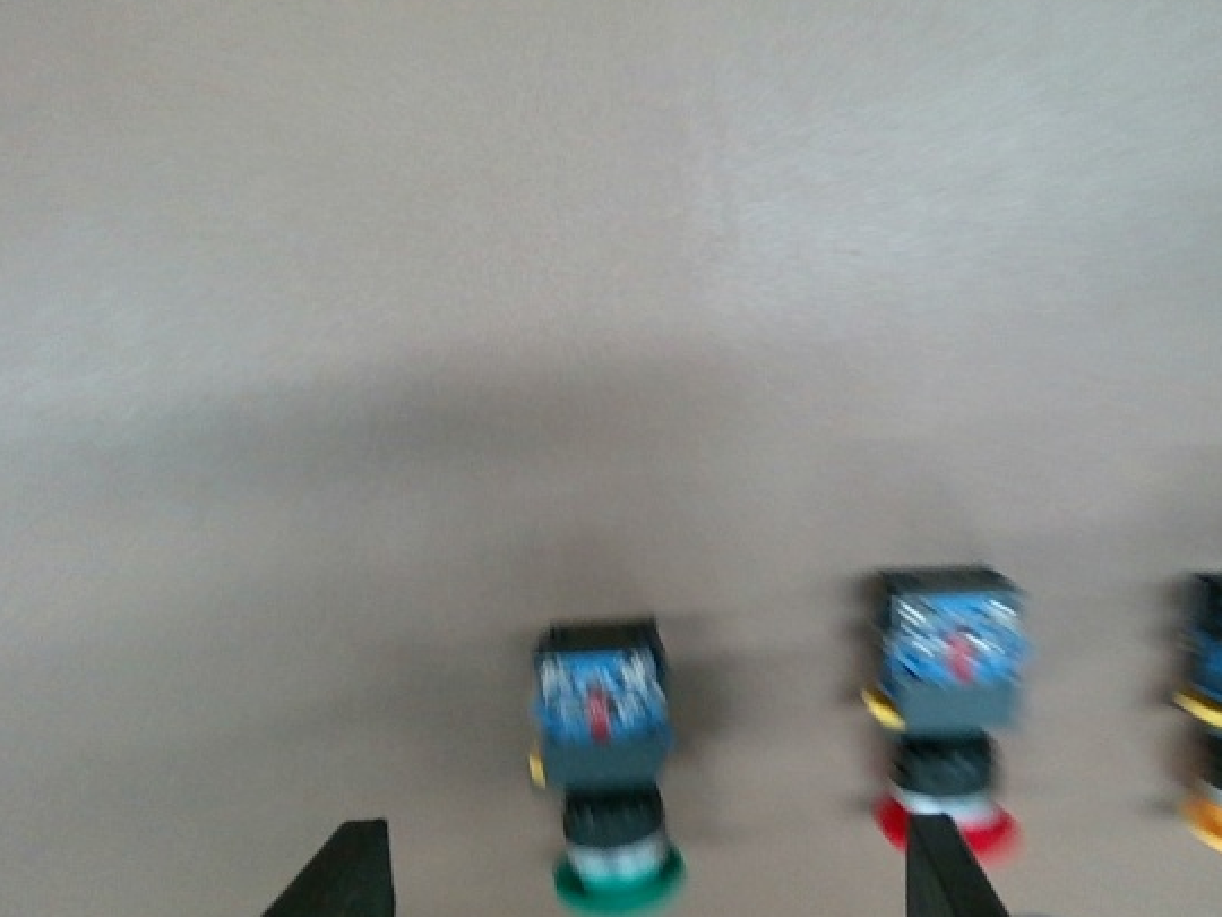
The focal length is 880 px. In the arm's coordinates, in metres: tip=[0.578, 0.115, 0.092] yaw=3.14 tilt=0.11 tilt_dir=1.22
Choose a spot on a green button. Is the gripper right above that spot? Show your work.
Green button: pixel (607, 761)
Going straight down, the gripper lands at: (674, 674)
Offset right in the image ~ -0.017 m
Offset up in the image ~ -0.019 m
Image right, in the arm's axes = (cos(yaw), sin(yaw)) = (cos(3.14), sin(3.14)) = (-1.000, 0.002)
Image up, in the arm's axes = (-sin(yaw), cos(yaw)) = (-0.002, -1.000)
Move = offset right * image right + offset up * image up = -0.017 * (-1.000, 0.002) + (-0.019) * (-0.002, -1.000) = (0.017, 0.019) m
Target = tip + move = (0.578, 0.115) + (0.017, 0.019) = (0.595, 0.134) m
Length of the move = sqrt(0.017**2 + 0.019**2) = 0.025 m
Lined up (within 0.02 m)? 0.025 >= 0.02, so no
